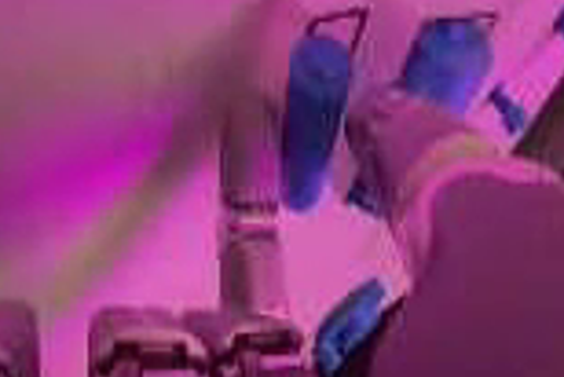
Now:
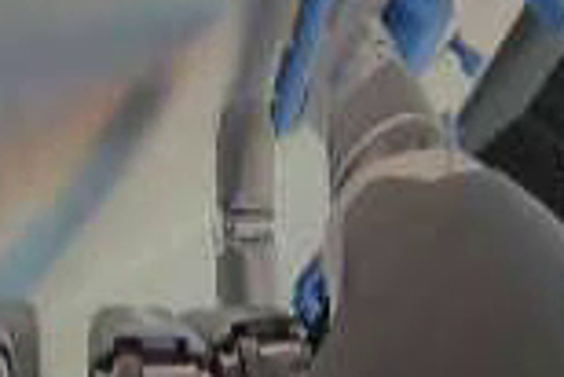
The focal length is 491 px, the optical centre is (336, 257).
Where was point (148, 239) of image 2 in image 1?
[139, 284]
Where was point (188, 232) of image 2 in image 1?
[187, 279]
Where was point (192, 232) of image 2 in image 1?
[191, 279]
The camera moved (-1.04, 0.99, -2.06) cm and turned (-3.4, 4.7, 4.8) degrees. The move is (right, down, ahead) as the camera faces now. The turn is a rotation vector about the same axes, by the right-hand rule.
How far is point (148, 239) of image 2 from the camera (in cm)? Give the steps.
Same point in image 1: (139, 284)
Lens distortion: too large to triangulate
Estimated depth ~ 17.9 cm
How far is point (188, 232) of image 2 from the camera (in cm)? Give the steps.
Same point in image 1: (187, 279)
Lens distortion: small
Corrected for the turn = (187, 279) rotated by (3.4, -4.7, -4.8) degrees = (143, 265)
Parallax in x = 143 - 188 = -45 px
Pixels from centre = 143 - 336 = -193 px
Depth = (focal length * move right - pixels from centre * move ahead) / parallax = (491 * (-1.04) - (-193) * (-2.06)) / (-45) = (-510.64 - 397.58) / (-45) = -908.22 / (-45) = 20.2 cm
